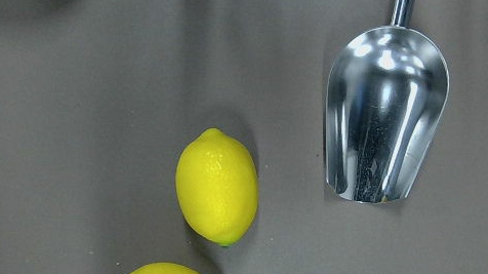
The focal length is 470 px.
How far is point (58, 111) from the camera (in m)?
0.411
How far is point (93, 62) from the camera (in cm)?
41.2
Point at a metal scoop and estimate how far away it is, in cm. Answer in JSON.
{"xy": [389, 79], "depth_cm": 38.2}
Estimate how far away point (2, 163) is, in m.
0.409
